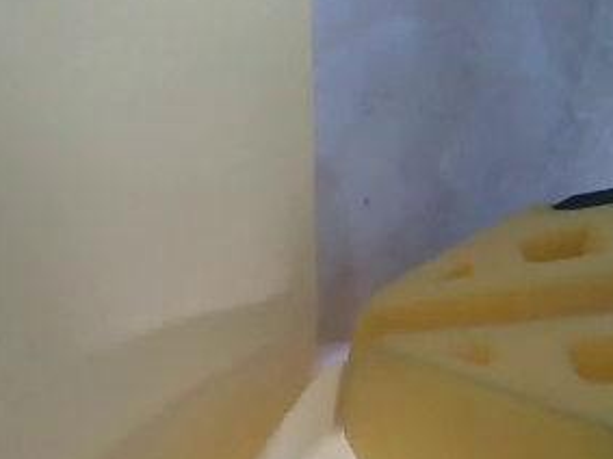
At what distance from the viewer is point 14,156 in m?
0.08

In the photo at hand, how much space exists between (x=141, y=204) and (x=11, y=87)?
0.02 m

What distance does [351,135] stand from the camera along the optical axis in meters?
0.13

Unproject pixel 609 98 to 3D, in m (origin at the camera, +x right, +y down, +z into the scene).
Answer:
(0.064, -0.027, 0.202)

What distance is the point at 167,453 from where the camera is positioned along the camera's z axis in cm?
10.4

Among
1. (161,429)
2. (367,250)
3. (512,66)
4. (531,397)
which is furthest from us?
(512,66)

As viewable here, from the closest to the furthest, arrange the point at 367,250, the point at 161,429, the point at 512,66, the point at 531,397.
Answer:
1. the point at 531,397
2. the point at 161,429
3. the point at 367,250
4. the point at 512,66

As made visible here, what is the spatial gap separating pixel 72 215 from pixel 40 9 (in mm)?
20

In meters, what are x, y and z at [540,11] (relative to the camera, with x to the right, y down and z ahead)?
(0.040, -0.038, 0.167)

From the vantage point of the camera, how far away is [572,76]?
18.4 centimetres

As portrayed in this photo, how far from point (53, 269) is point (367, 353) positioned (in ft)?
0.12

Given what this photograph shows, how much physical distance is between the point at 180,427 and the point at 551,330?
0.150 ft

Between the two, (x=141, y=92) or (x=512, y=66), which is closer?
(x=141, y=92)

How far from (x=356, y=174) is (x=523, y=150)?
0.178 ft

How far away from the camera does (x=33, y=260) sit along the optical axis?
3.27 inches

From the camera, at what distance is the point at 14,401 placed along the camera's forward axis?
0.08 meters

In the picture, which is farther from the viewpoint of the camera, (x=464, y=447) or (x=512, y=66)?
(x=512, y=66)

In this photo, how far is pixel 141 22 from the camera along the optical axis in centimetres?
9.2

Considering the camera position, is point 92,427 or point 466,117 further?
point 466,117

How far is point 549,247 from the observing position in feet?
0.36

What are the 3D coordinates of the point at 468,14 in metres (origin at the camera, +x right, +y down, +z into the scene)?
(0.025, -0.034, 0.147)

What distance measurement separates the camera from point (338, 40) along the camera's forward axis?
0.395 feet
